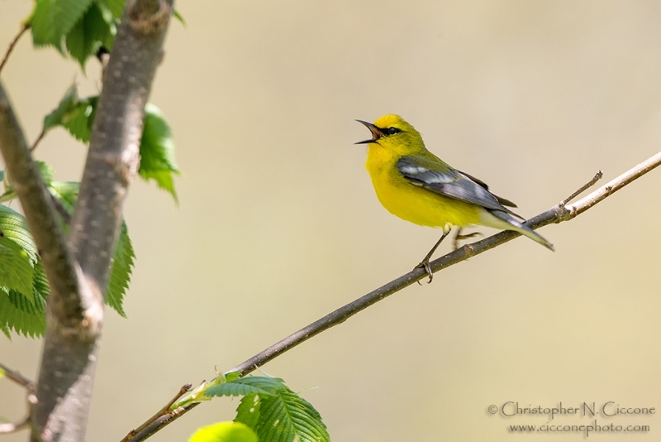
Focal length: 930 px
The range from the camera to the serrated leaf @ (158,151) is 16 inches.
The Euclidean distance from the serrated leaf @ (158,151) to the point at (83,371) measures 4 inches.
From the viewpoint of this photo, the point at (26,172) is 14 inches away.
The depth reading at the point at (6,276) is 16 inches.
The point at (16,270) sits 16 inches from the camera.
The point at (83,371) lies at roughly 14 inches from the camera.
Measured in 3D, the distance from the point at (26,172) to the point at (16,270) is 3 inches.
